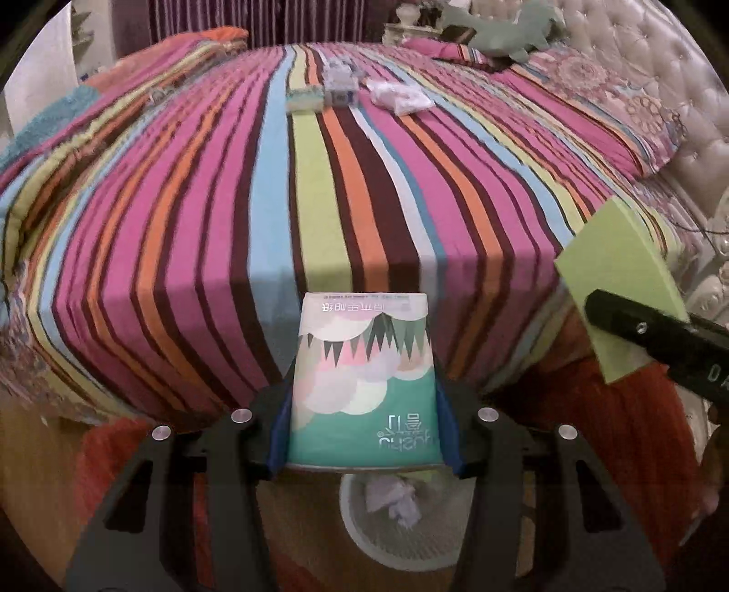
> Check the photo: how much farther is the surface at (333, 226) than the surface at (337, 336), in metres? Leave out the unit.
0.095
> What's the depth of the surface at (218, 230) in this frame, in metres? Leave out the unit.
0.185
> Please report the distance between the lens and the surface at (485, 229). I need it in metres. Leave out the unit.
0.205
